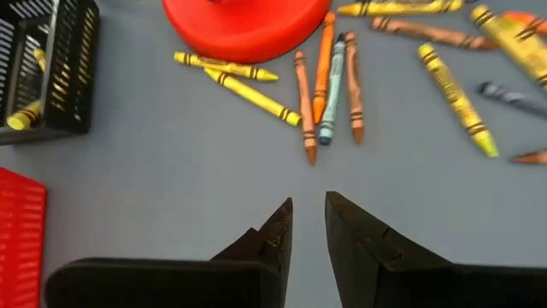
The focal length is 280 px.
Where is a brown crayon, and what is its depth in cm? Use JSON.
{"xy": [456, 38], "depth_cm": 20.1}
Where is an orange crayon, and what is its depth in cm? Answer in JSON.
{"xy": [323, 64], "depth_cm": 21.1}
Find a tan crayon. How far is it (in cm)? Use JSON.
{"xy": [352, 63], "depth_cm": 20.7}
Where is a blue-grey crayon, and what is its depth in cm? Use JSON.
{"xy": [494, 91], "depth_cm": 18.8}
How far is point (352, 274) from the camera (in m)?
0.074
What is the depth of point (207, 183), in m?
0.209
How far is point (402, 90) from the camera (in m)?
0.203
